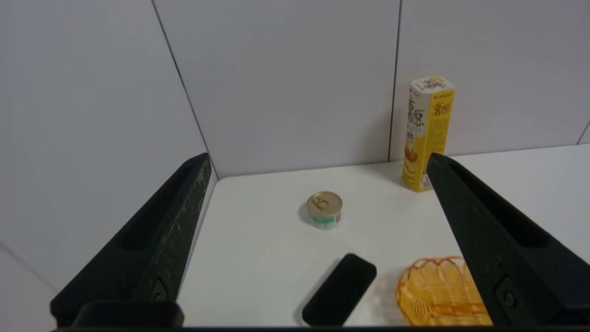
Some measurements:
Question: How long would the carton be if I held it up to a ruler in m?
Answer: In the real world, the longest dimension of the carton is about 0.217 metres.

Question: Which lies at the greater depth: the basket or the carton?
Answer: When the basket and the carton are compared by camera distance, the farther is the carton.

